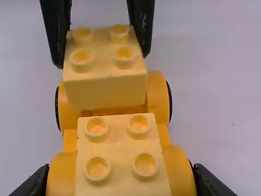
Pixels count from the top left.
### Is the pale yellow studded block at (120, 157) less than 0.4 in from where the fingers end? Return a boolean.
false

